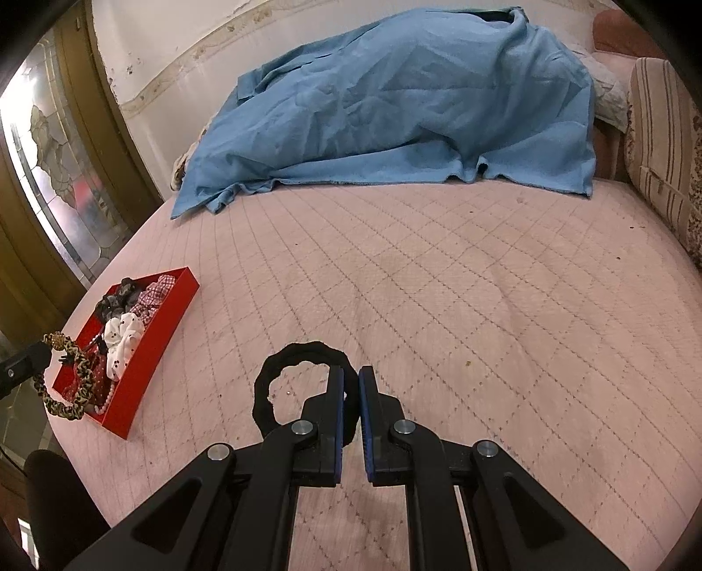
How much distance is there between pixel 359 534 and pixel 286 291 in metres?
0.239

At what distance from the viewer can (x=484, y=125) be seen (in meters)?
0.350

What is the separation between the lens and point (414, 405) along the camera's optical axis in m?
0.174

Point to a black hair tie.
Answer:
[281,387]

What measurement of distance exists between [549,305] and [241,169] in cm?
63.0

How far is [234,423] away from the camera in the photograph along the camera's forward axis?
0.624ft

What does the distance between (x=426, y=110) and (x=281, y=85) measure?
406 millimetres

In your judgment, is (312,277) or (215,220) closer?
(312,277)

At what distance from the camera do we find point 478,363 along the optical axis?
0.182m

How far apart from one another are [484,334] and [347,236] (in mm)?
207

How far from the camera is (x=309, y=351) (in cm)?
13.0

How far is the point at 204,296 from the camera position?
32.2 cm

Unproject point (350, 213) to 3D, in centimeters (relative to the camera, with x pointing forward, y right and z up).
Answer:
(37.4, 0.6, 12.9)

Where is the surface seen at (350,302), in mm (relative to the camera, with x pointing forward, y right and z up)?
(256, 4, 1)

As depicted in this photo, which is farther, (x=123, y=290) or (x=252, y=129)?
(x=252, y=129)

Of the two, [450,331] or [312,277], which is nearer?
[450,331]

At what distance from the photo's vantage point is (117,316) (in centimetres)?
28.6

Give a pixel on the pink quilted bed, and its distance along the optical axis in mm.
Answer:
(439, 286), 244 mm

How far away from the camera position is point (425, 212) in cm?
33.5
